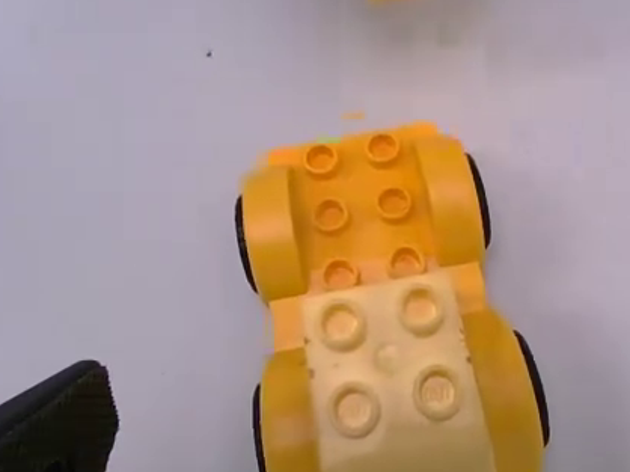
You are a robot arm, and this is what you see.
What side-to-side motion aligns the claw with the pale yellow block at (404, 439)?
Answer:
0.2cm right
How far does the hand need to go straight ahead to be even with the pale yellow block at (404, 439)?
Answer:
0.6cm
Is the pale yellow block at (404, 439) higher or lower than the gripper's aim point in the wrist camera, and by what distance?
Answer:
1.9cm down
